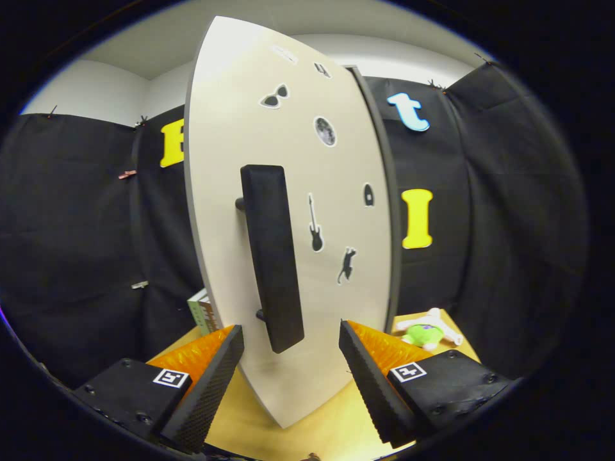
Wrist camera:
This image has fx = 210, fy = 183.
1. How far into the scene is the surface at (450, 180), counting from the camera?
77.1 cm
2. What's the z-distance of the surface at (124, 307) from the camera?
61.7 cm
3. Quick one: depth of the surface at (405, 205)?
80.2 cm
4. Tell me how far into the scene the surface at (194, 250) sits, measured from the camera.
76.4 cm
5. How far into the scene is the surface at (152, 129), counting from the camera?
74.3 cm
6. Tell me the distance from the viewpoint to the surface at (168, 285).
77.6 cm
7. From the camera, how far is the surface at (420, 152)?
77.3 cm
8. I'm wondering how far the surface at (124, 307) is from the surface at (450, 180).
162.1 cm
